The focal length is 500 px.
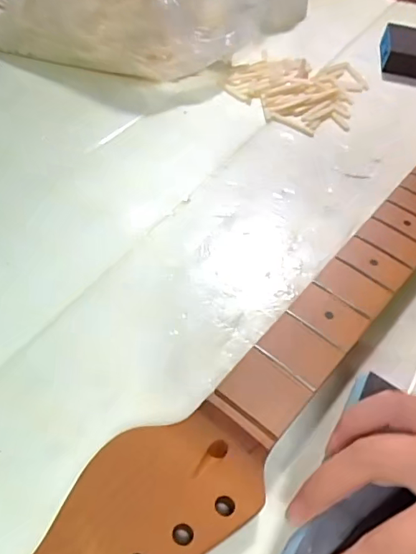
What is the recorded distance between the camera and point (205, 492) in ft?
0.81

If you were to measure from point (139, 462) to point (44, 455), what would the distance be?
0.05 meters

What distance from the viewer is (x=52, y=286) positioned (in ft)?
1.10

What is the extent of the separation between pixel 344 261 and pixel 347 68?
30.9cm

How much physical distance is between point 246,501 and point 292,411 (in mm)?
51

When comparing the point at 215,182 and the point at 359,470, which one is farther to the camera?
the point at 215,182

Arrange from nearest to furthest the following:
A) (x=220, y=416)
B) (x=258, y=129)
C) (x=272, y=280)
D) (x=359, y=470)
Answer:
(x=359, y=470), (x=220, y=416), (x=272, y=280), (x=258, y=129)

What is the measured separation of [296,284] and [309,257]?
0.03 meters

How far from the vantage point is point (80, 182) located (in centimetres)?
40.0

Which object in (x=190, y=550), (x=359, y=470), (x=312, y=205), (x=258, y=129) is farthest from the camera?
(x=258, y=129)

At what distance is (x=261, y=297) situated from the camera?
344 mm

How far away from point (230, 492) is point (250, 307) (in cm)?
12.7

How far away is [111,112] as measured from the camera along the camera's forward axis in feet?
1.51

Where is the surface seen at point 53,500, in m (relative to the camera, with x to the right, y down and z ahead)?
(-0.078, 0.113, 0.246)

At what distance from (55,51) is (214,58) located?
156 mm

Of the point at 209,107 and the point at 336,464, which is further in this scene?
the point at 209,107

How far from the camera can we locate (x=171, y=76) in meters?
0.50

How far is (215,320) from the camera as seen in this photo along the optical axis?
1.078ft

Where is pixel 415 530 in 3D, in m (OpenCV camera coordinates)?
(0.082, 0.100, 0.196)

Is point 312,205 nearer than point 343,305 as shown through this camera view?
No

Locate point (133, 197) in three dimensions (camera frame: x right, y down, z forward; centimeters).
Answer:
(-5.9, -6.4, 39.5)

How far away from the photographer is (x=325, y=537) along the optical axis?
0.702 feet

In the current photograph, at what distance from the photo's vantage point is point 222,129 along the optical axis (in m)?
0.47
